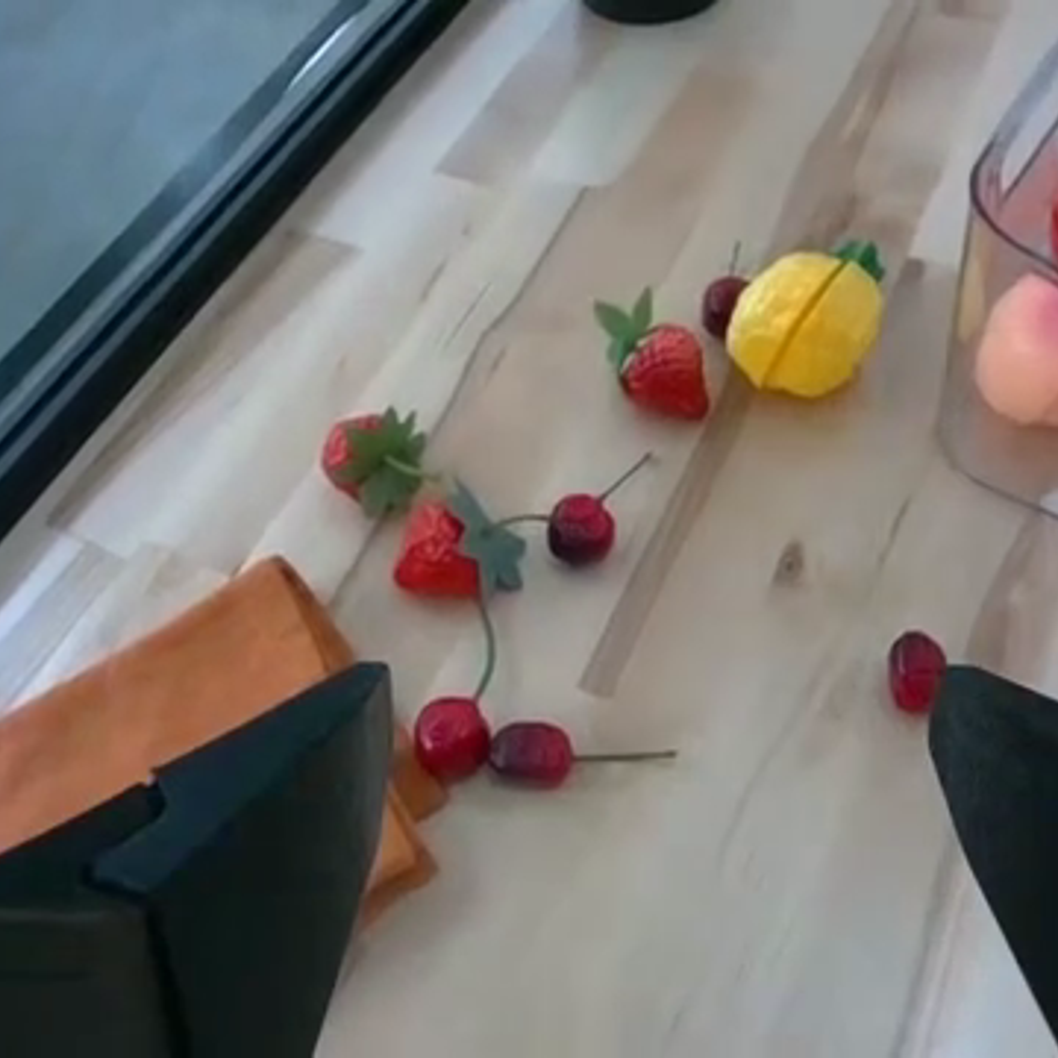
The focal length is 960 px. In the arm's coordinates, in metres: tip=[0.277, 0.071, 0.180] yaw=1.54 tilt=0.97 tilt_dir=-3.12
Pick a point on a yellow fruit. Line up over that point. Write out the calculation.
Yellow fruit: at (809, 318)
Where the gripper would land: (674, 999)
Gap right in the picture ≈ 0.059 m
Gap up in the picture ≈ 0.204 m
Picture right, in the arm's axes = (cos(yaw), sin(yaw)) = (cos(1.54), sin(1.54)) = (0.031, 1.000)
Picture up, in the arm's axes = (-sin(yaw), cos(yaw)) = (-1.000, 0.031)
Move = gap right × picture right + gap up × picture up = 0.059 × (0.031, 1.000) + 0.204 × (-1.000, 0.031) = (-0.202, 0.065) m
New position = tip + move = (0.277, 0.071) + (-0.202, 0.065) = (0.075, 0.136) m
Distance to move = √((-0.202)² + 0.065²) = 0.212 m
Lined up already (within 0.02 m)? 0.212 ≥ 0.02, so no
